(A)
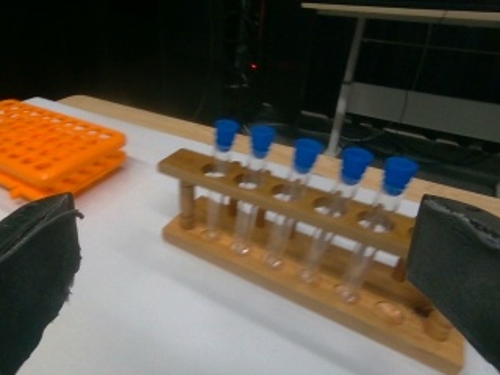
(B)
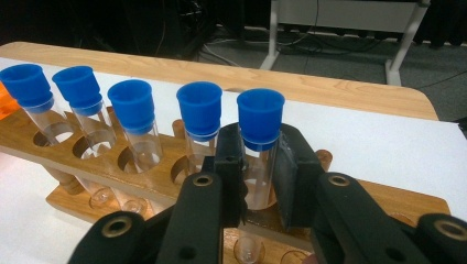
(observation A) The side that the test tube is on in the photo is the right.
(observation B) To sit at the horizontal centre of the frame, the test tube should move right.
